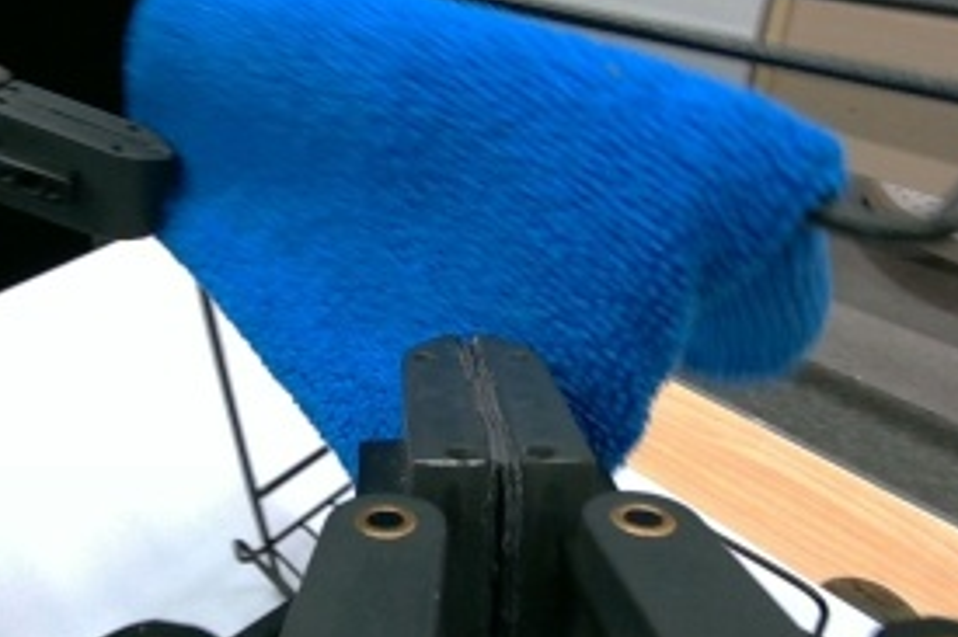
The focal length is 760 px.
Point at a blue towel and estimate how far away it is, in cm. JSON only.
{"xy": [468, 175], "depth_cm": 14.2}
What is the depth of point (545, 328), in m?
0.127
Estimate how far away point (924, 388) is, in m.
1.286
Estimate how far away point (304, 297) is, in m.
0.167
